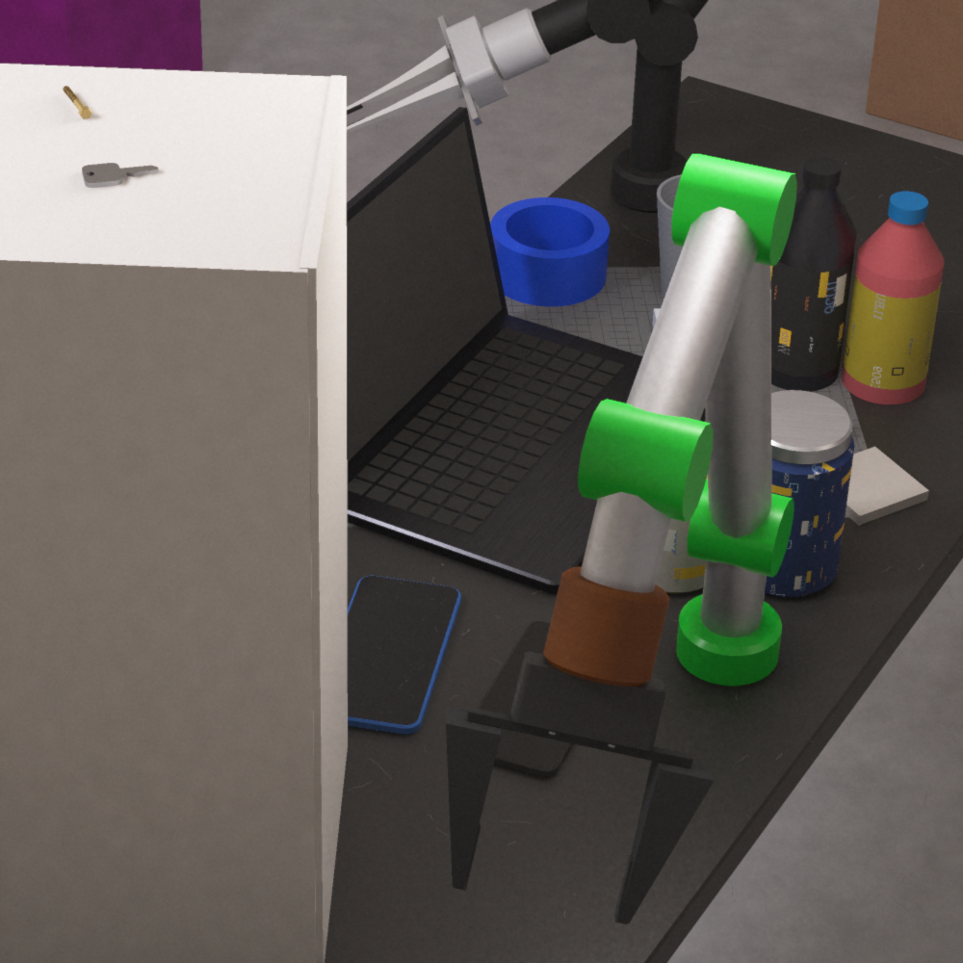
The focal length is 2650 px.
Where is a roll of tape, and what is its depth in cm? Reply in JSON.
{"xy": [551, 250], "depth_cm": 224.1}
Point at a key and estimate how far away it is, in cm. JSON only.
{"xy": [112, 173], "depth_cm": 140.0}
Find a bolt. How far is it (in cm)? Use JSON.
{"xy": [77, 103], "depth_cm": 145.8}
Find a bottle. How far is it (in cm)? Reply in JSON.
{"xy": [813, 283], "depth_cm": 210.4}
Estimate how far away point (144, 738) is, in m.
1.519
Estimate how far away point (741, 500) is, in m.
1.761
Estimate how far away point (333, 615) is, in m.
1.591
